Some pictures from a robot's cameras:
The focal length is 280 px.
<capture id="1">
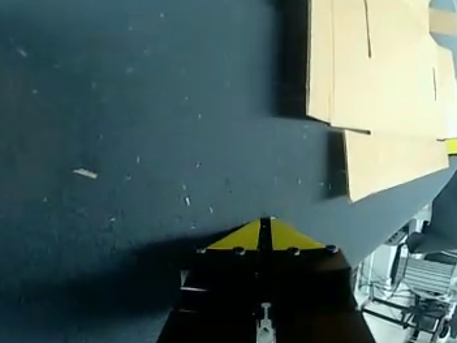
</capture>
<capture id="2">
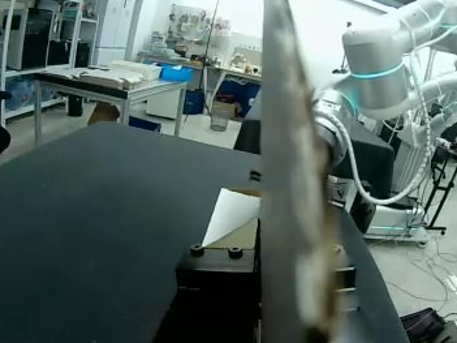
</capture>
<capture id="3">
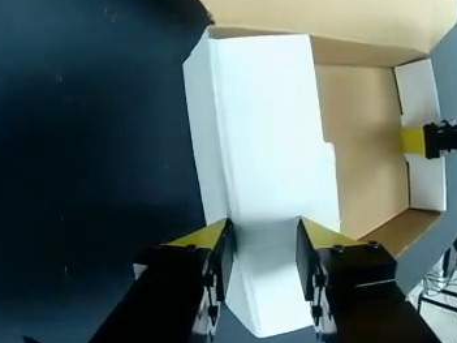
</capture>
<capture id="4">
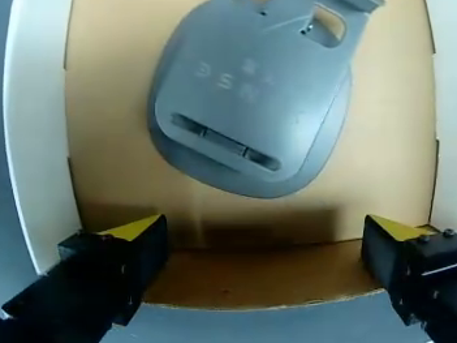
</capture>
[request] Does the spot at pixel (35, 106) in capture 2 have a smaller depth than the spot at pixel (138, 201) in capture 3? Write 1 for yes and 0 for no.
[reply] 0
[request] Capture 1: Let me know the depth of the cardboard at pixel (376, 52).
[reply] 15.3 cm
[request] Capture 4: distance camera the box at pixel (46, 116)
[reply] 10.8 cm
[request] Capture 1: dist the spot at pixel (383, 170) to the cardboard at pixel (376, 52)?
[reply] 8.1 cm
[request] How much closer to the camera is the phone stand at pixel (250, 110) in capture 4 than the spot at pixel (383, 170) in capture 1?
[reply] 6.7 cm
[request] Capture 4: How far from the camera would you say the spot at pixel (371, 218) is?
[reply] 9.8 cm
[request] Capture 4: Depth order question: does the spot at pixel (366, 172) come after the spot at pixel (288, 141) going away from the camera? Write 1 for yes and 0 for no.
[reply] 1
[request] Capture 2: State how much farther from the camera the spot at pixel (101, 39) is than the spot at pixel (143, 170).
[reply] 262.0 cm
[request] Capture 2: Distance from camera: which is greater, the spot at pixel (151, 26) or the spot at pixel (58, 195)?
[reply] the spot at pixel (151, 26)
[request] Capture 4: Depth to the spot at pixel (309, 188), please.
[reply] 12.1 cm
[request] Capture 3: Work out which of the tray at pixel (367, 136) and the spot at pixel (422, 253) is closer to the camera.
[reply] the tray at pixel (367, 136)
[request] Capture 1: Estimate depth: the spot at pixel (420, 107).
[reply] 21.6 cm
